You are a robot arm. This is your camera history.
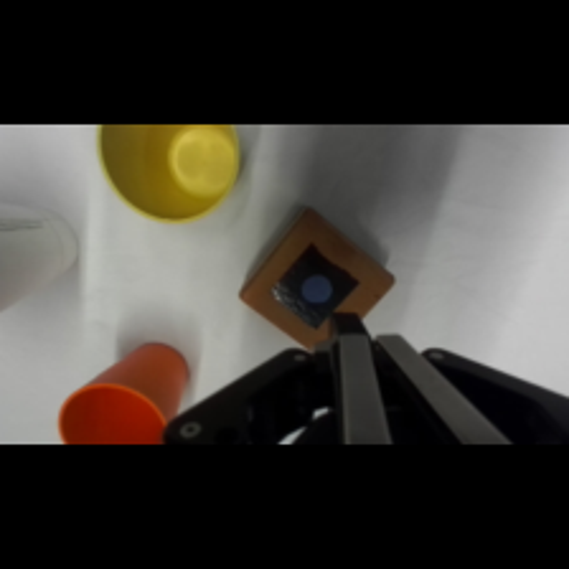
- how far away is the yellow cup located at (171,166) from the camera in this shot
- 9.9 inches
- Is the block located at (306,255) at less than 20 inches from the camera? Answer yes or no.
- yes
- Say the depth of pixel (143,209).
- 7.4 inches
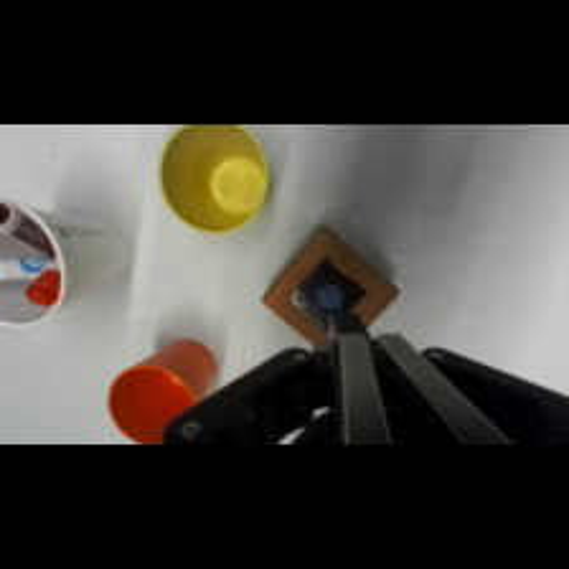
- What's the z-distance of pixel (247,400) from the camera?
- 3.6 inches
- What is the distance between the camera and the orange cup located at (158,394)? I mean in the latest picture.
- 13.1 inches
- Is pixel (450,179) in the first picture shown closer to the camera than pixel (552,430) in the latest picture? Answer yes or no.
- no
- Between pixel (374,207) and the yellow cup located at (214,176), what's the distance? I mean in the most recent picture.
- 6.2 inches
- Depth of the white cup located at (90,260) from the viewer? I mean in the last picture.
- 10.0 inches
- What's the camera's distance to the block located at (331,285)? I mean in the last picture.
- 10.8 inches
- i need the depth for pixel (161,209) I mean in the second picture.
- 12.3 inches
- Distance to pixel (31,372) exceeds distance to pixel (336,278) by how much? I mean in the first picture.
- 2.8 inches
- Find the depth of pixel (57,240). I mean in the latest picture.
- 8.6 inches
